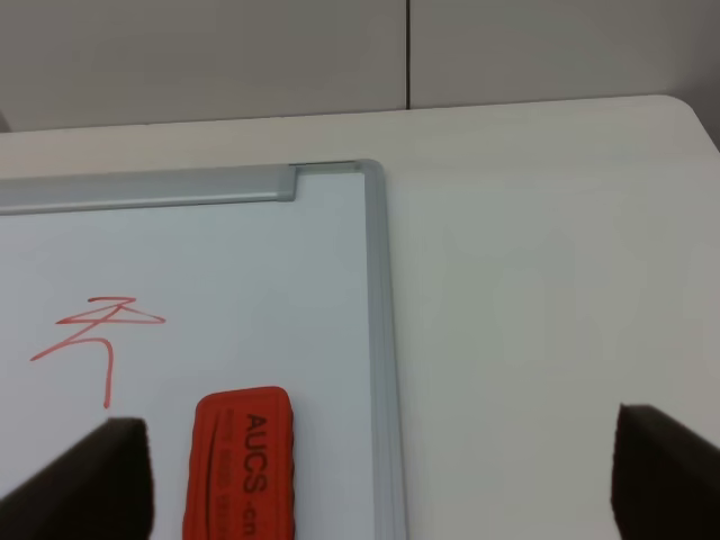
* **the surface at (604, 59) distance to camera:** 25.3 inches
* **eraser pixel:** (242, 461)
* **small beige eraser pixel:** no small beige eraser in this image
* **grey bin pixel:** grey bin not visible
